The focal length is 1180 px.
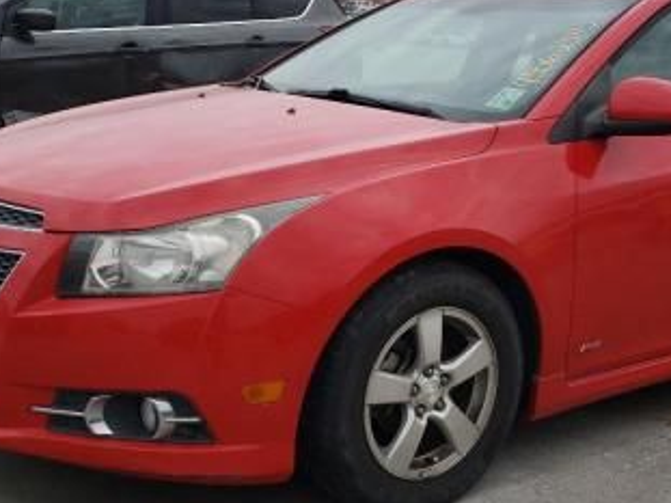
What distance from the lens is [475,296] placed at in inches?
128

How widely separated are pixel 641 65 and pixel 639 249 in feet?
2.03

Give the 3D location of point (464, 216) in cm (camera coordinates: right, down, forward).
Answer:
(35, -9, 319)

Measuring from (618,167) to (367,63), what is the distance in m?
1.07

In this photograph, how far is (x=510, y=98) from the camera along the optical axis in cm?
357

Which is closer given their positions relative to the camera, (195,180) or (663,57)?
(195,180)

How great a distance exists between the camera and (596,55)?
144 inches

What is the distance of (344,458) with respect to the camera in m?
3.10

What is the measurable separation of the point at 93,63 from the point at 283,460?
17.2ft

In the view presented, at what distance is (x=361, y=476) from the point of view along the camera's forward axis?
314 centimetres

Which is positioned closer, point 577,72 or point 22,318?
point 22,318

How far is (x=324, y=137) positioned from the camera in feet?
11.0

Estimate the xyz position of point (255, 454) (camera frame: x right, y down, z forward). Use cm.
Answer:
(-20, 51, 302)

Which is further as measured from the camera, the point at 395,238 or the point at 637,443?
the point at 637,443

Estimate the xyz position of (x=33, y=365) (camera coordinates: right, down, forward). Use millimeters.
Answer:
(-734, 279, 2976)

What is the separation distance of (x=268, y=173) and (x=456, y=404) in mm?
864

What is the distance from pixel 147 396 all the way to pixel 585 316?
1.36 meters

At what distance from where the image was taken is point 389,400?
3.16 metres

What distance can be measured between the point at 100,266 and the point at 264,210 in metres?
0.42

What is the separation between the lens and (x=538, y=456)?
12.4 feet

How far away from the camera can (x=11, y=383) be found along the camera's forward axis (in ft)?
9.88
